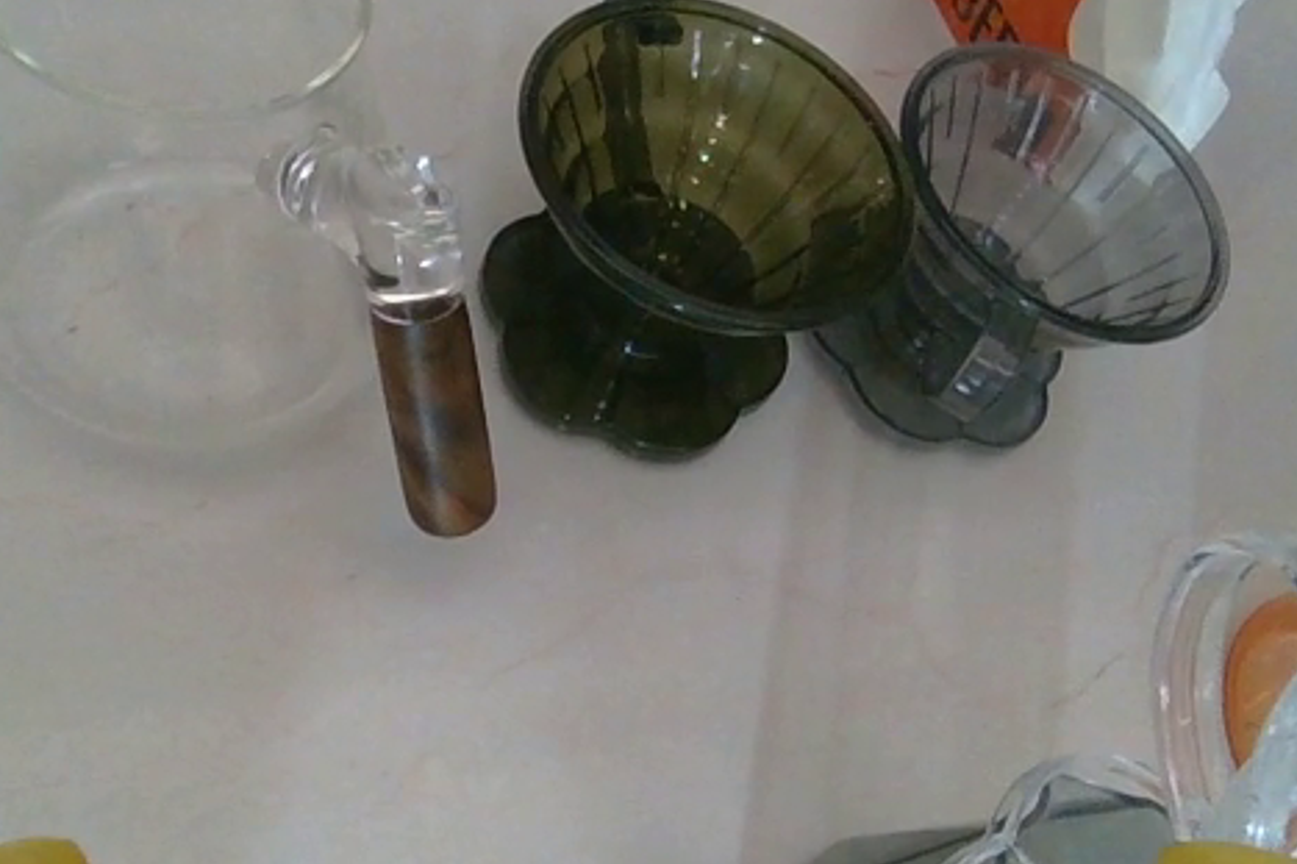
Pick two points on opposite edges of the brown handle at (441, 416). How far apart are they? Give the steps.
Physical size ≈ 1.9 cm
Opposite edges: (393, 424), (481, 410)
Size in the image = sqrt((481 - 393)^2 + (424 - 410)^2) = 89 px
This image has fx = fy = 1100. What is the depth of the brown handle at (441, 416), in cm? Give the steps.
Depth = focal length * physical size / size in the image = 1100 * 1.9 / 89 = 23.5 cm
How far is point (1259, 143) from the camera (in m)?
0.490
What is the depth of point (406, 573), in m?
0.287
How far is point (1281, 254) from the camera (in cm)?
45.8
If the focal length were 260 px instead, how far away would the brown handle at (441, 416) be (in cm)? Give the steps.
Depth = focal length * physical size / size in the image = 260 * 1.9 / 89 = 5.6 cm
